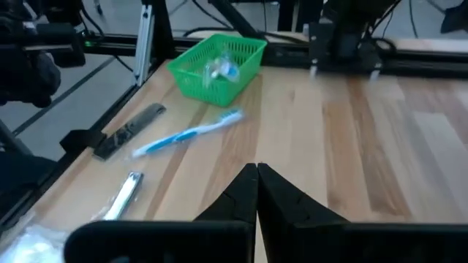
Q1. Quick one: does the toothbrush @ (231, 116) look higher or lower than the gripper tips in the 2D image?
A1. The toothbrush @ (231, 116) is higher in the 2D image.

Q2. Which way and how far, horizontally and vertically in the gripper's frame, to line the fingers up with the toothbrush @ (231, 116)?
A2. You'd move 1.5 cm left and 4.6 cm down.

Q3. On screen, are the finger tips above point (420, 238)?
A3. Yes.

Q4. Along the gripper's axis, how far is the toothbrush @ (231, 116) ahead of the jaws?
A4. Close to 24.1 cm.

